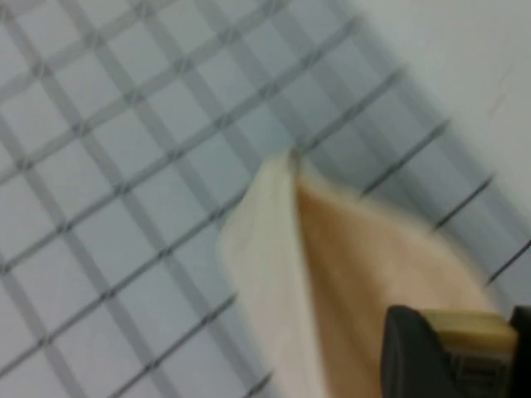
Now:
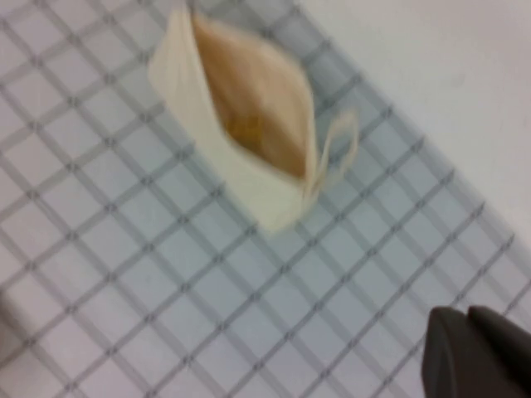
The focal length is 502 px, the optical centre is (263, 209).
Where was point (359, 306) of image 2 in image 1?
out of view
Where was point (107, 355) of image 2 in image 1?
out of view
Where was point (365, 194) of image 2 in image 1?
out of view
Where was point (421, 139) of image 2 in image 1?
out of view
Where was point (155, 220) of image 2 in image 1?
out of view
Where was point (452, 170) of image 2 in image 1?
out of view
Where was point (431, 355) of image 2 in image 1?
on the gripper
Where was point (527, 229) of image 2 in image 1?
out of view
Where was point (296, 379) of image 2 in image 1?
out of view
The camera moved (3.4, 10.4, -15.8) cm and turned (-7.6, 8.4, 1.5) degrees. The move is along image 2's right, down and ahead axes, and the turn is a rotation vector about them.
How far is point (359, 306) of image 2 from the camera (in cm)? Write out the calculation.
Match in image 1: out of view, so can't triangulate
Estimated depth: about 48.6 cm
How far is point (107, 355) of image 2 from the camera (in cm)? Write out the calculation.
Match in image 1: out of view, so can't triangulate
Estimated depth: about 42.0 cm
